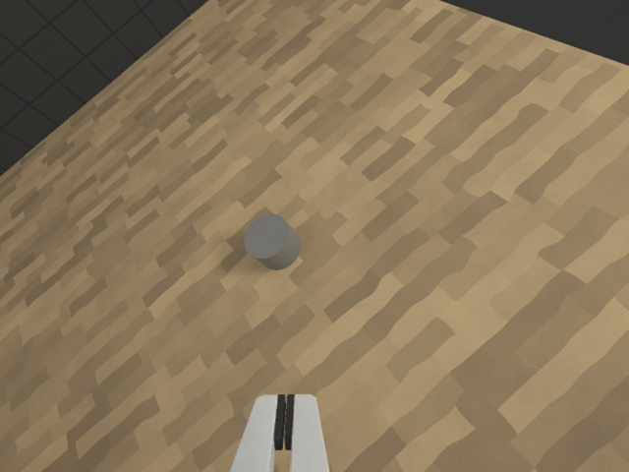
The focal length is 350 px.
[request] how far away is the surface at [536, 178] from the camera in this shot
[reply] 19.2 cm
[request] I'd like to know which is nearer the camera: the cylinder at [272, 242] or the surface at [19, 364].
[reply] the cylinder at [272, 242]
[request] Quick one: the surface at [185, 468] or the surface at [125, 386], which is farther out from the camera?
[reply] the surface at [125, 386]
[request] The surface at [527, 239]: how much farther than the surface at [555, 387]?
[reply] 3.0 cm
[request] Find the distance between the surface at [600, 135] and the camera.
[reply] 19.1 cm
